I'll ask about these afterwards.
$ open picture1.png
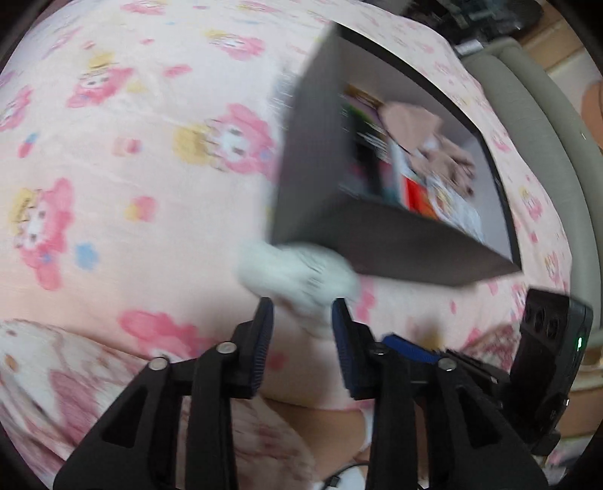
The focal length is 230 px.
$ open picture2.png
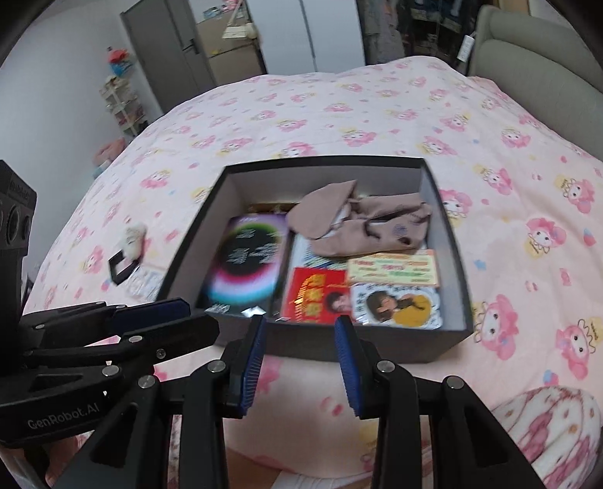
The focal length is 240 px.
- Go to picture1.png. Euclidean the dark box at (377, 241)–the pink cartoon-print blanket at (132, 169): 0.19 m
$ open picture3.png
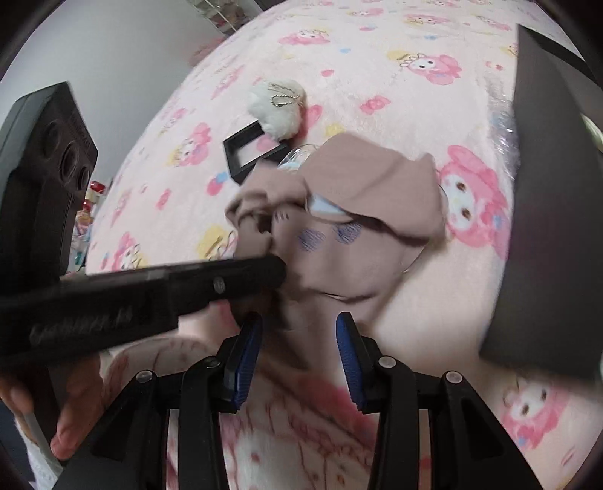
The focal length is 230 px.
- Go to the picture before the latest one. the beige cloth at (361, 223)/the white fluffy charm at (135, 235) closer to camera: The beige cloth
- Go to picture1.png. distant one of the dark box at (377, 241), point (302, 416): Point (302, 416)
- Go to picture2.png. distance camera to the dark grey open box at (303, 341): 0.20 m
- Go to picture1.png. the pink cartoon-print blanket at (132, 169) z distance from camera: 0.14 m
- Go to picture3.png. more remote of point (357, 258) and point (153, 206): Point (153, 206)
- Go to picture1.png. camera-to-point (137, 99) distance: 0.15 m
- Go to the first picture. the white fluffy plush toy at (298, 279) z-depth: 0.14 m
